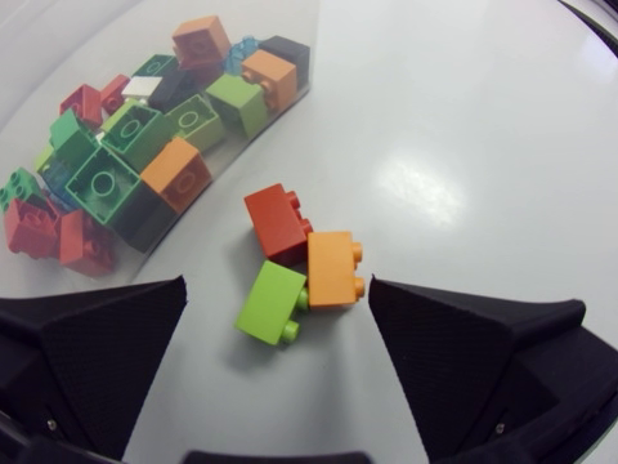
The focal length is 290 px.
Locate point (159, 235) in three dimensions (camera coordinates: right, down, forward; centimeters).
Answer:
(-8.4, 0.3, 15.0)

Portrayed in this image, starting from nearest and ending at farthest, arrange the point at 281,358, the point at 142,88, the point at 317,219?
1. the point at 142,88
2. the point at 281,358
3. the point at 317,219

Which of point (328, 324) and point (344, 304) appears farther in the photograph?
point (328, 324)

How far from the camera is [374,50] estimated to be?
0.213 metres

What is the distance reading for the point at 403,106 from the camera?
7.41 inches

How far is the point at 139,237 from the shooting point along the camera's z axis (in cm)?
13.5

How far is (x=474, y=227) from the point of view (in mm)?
155

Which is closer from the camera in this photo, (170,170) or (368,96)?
(170,170)

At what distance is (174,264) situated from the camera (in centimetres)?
15.3

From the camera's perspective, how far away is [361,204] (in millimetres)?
163

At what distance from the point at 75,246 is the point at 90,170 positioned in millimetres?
37

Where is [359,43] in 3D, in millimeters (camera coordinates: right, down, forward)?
(50, -165, 218)

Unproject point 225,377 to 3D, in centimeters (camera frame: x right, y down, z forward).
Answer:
(-4.0, 7.5, 13.2)

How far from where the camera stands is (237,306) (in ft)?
0.476

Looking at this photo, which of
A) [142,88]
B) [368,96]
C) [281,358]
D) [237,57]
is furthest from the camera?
[368,96]

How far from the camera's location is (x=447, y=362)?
5.9 cm

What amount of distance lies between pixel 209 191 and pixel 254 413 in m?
0.129

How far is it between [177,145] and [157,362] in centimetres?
9.3

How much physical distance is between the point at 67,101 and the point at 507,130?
26.3cm

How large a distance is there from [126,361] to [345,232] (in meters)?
0.096

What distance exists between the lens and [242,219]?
16.2cm

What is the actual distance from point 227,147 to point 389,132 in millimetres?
105

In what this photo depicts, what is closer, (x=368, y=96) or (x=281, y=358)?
(x=281, y=358)
